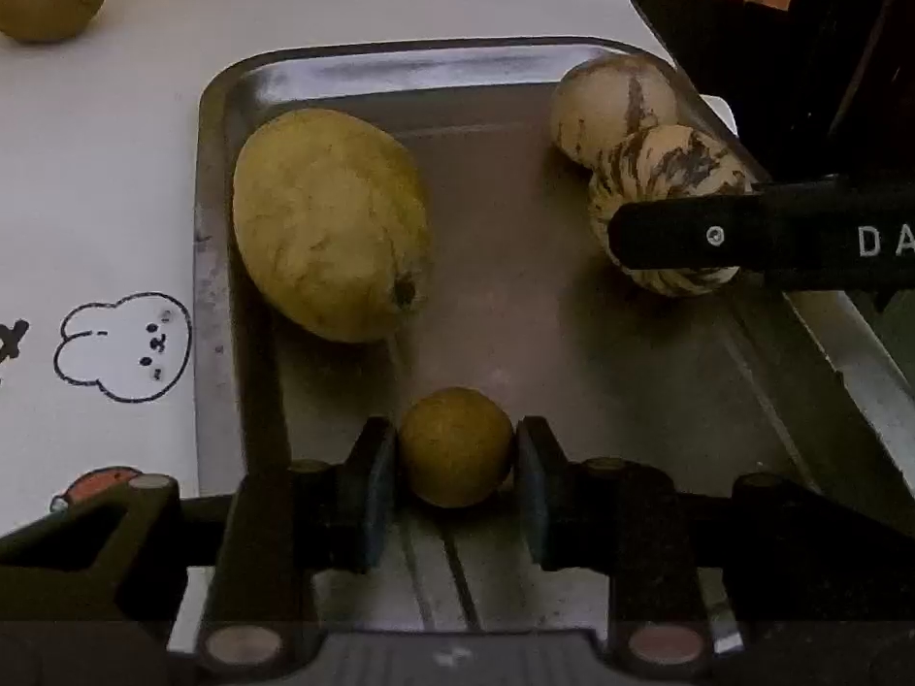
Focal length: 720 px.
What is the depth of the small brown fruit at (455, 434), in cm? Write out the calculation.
True size: about 2.6 cm
Edge pixels: (451, 387), (462, 509)
Size in pixels = sqrt((462 - 451)^2 + (509 - 387)^2) = 122 px
Depth = focal length * true size / size in pixels = 720 * 2.6 / 122 = 15.3 cm
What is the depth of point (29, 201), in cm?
21.8
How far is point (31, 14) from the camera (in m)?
0.276
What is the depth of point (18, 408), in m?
0.158
